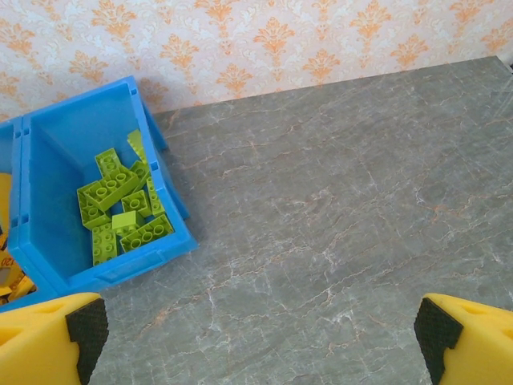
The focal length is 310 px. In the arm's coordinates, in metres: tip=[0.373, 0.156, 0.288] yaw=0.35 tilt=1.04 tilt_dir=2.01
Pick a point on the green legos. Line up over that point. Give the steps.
Green legos: at (126, 223)
Where the gripper would land: (300, 367)
Error right in the picture ≈ -0.206 m
Error up in the picture ≈ 0.158 m
Picture right, in the arm's axes = (cos(yaw), sin(yaw)) = (cos(0.35), sin(0.35)) = (0.939, 0.343)
Picture up, in the arm's axes = (-sin(yaw), cos(yaw)) = (-0.343, 0.939)
Move = error right · picture right + error up · picture up = -0.206 · (0.939, 0.343) + 0.158 · (-0.343, 0.939) = (-0.248, 0.078) m
Target = tip + move = (0.373, 0.156) + (-0.248, 0.078) = (0.125, 0.234) m
Length of the move = √((-0.248)² + 0.078²) = 0.260 m
Lined up before moving (within 0.02 m)? 0.260 ≥ 0.02, so no
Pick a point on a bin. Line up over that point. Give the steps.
Bin: at (120, 265)
Where the gripper would land: (300, 367)
Error right in the picture ≈ -0.187 m
Error up in the picture ≈ 0.096 m
Picture right, in the arm's axes = (cos(yaw), sin(yaw)) = (cos(0.35), sin(0.35)) = (0.939, 0.343)
Picture up, in the arm's axes = (-sin(yaw), cos(yaw)) = (-0.343, 0.939)
Move = error right · picture right + error up · picture up = -0.187 · (0.939, 0.343) + 0.096 · (-0.343, 0.939) = (-0.209, 0.026) m
Target = tip + move = (0.373, 0.156) + (-0.209, 0.026) = (0.164, 0.182) m
Length of the move = √((-0.209)² + 0.026²) = 0.211 m
Lined up before moving (within 0.02 m)? 0.211 ≥ 0.02, so no
